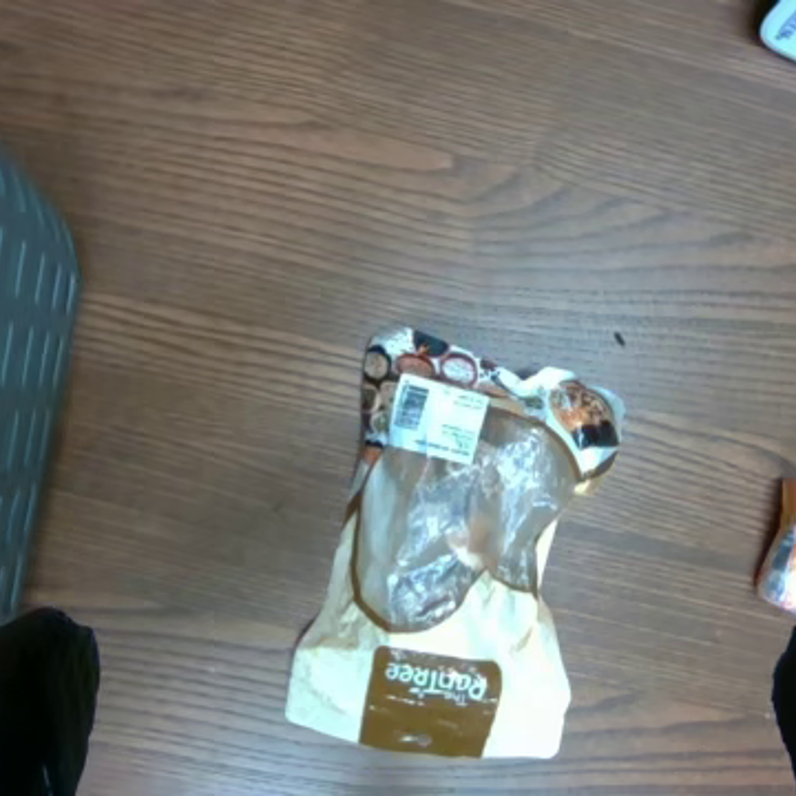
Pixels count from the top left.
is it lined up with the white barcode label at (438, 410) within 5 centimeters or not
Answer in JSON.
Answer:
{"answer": false}
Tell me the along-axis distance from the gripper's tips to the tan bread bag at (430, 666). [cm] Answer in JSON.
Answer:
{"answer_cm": 20.4}
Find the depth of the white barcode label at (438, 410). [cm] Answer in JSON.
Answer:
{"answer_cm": 37.9}
